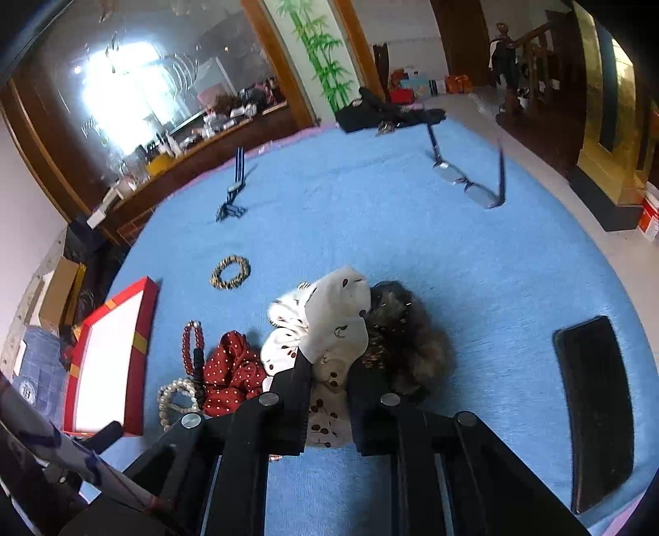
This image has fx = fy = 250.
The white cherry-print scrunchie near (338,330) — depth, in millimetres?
105 mm
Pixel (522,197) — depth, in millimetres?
243 mm
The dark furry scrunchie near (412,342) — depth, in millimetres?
162 mm
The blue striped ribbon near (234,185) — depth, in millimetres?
504 mm
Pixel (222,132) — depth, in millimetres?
687 mm
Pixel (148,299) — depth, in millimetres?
337 mm
